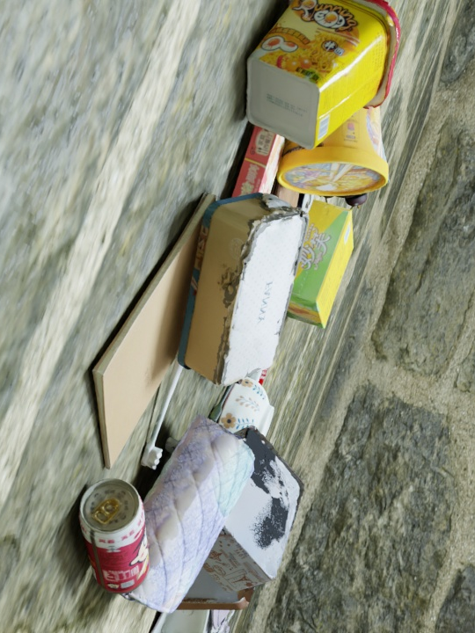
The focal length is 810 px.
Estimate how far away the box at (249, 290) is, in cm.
73.2
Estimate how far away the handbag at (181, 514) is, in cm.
84.8
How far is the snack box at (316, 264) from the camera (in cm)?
128.9
